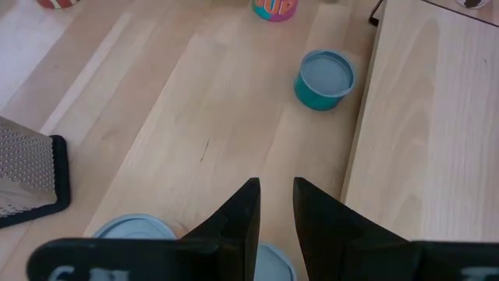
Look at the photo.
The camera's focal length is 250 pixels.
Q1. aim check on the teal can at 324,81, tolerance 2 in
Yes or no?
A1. No.

